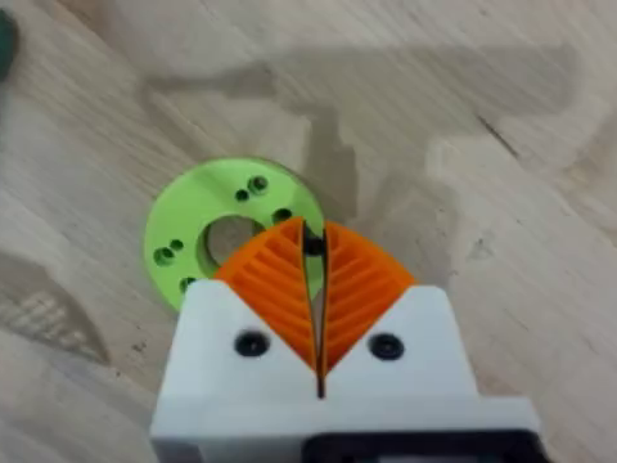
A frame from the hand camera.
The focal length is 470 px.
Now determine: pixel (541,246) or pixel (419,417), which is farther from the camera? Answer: Farther: pixel (541,246)
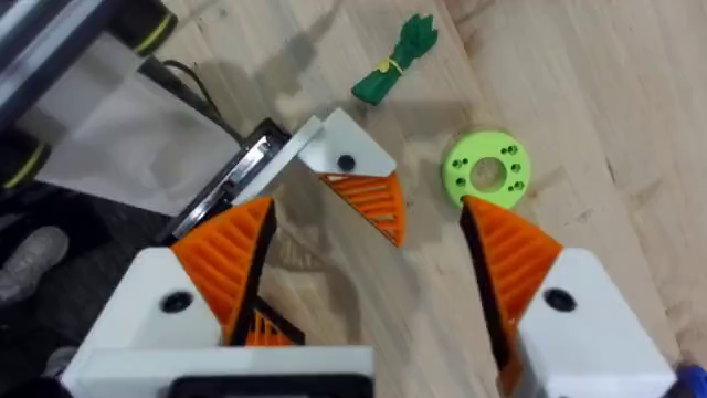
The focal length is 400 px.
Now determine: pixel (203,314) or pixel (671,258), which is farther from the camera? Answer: Farther: pixel (671,258)
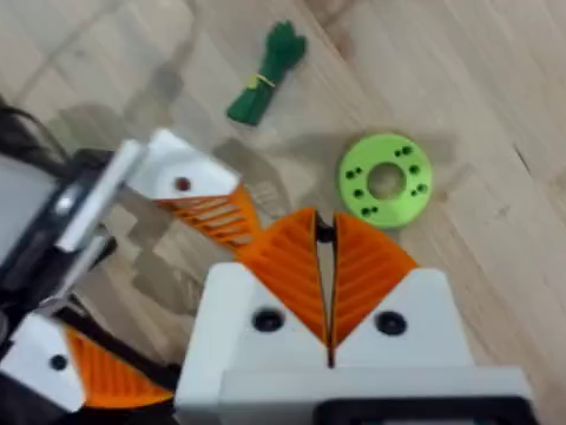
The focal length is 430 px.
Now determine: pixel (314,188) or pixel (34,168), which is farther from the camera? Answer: Farther: pixel (314,188)
